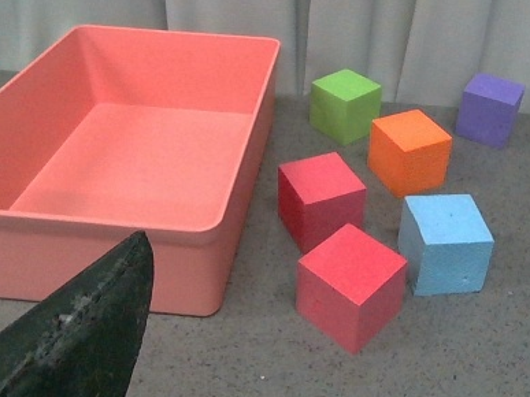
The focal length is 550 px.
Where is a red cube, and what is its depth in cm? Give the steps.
Pixel: (349, 278)
Endpoints: (317, 326), (382, 244)
Size in pixels = √((382 - 317)² + (326 - 244)²) = 105 px
Real size ≈ 8.0 cm
Distance = focal length × real size / size in pixels = 550 × 8.0 / 105 = 41.9 cm
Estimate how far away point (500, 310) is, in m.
0.452
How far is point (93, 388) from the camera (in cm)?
7.9
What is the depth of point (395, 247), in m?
0.506
